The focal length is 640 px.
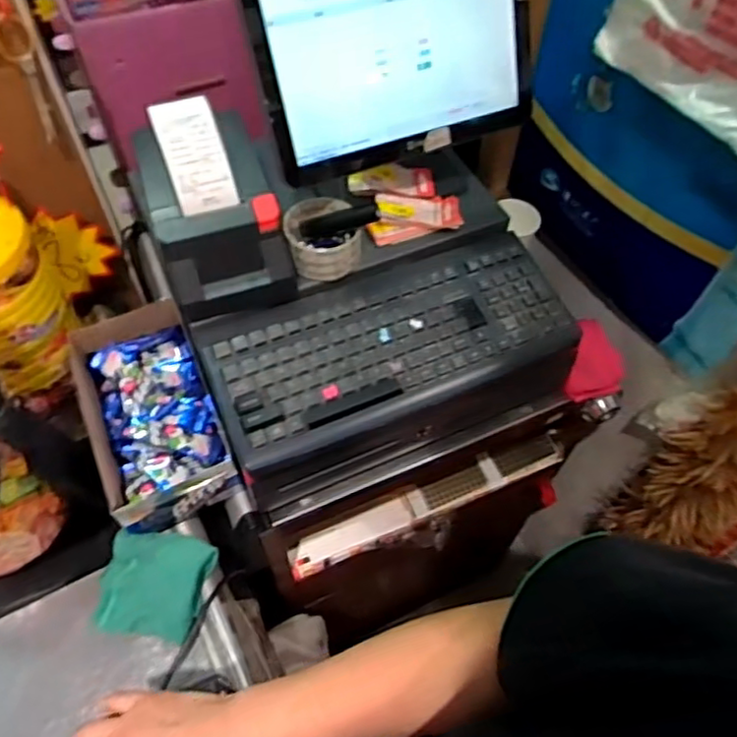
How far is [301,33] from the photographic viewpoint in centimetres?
58.1

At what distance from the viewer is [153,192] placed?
2.107 feet

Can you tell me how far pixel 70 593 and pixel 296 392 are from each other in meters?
0.307

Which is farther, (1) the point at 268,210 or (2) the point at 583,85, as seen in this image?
(2) the point at 583,85

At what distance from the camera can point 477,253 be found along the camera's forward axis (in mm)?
734

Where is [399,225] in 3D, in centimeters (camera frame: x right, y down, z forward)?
(3.6, -16.3, 72.1)

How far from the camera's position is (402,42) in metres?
0.621

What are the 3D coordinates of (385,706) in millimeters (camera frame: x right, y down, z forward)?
(11, 220, 421)

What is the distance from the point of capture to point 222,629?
63.6 cm

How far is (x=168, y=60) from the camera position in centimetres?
81.2

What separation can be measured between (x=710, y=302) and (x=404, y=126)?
1.377 ft

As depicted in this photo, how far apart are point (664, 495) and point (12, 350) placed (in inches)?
31.73

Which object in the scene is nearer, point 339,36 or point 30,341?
point 339,36

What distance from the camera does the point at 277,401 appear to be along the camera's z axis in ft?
2.074

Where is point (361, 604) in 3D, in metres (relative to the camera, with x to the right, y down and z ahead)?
(-0.014, 0.516, 1.407)

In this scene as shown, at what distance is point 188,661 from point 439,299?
1.470 feet

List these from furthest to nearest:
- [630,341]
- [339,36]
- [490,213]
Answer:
[630,341] > [490,213] > [339,36]

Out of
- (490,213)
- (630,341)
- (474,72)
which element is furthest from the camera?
(630,341)

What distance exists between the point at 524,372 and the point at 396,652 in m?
0.375

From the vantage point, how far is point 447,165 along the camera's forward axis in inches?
30.81

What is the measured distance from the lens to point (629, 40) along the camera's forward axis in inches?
25.43

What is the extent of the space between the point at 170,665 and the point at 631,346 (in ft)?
2.316

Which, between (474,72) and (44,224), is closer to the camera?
(474,72)
